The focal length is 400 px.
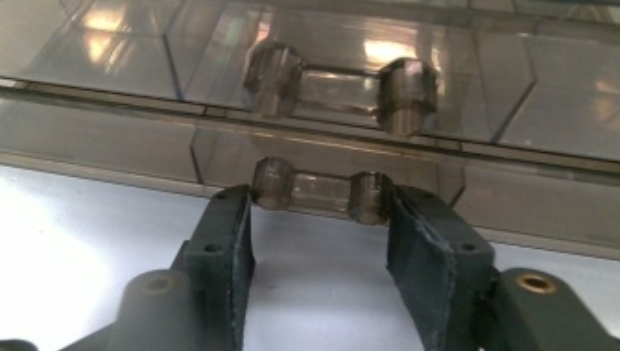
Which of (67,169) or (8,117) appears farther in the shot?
(67,169)

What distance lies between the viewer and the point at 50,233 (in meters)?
0.109

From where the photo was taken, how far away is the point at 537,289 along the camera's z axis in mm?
66

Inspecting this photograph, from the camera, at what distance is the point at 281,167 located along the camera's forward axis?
8.8cm

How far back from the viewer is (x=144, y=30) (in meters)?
0.078

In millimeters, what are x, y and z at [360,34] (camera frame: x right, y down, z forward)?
(8, -22, 63)

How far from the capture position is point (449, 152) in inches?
3.20

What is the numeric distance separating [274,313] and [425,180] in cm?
5.0

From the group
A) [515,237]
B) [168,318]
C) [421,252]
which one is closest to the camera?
[168,318]

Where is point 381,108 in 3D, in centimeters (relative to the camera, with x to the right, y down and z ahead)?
(1.1, -1.1, 6.6)

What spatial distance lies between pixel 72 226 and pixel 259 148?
6.6 cm

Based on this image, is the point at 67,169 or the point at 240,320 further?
the point at 67,169

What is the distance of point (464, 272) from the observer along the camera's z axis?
0.224ft

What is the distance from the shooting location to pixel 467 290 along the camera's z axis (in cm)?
6.9

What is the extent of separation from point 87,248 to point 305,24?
0.288 feet

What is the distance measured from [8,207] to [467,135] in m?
0.126

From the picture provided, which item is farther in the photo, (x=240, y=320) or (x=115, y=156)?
(x=115, y=156)

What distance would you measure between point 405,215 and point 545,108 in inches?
1.22

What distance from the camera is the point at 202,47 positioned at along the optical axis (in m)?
0.069

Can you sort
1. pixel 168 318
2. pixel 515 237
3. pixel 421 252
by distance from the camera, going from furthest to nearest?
pixel 515 237 > pixel 421 252 > pixel 168 318

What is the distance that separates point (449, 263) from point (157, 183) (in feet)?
0.281

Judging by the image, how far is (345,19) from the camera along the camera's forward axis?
0.061 metres

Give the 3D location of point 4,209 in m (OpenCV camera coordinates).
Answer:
(-0.091, 0.010, 0.112)
